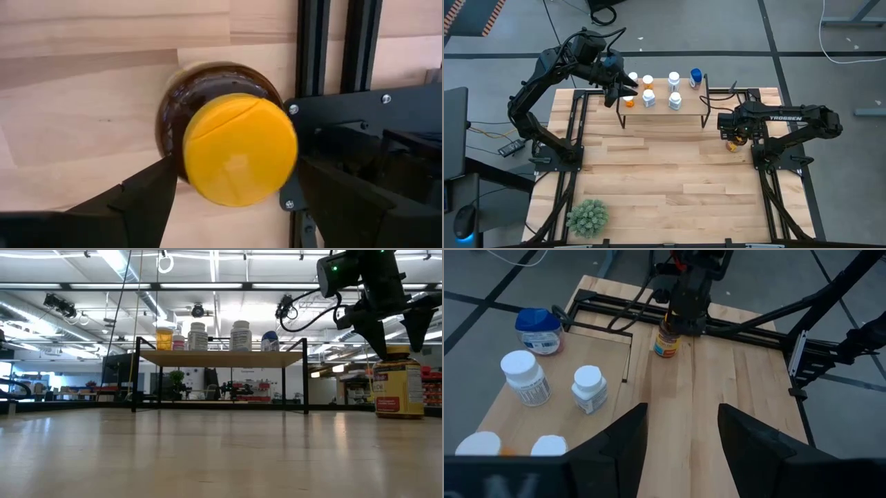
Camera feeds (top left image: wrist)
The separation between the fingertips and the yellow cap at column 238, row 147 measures 2.3 centimeters.
